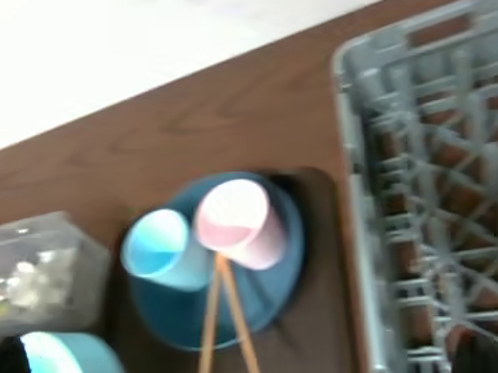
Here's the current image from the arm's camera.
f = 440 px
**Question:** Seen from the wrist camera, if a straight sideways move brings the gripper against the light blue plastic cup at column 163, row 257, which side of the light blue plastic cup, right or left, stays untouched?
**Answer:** left

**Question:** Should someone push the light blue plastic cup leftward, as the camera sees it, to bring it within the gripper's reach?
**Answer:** no

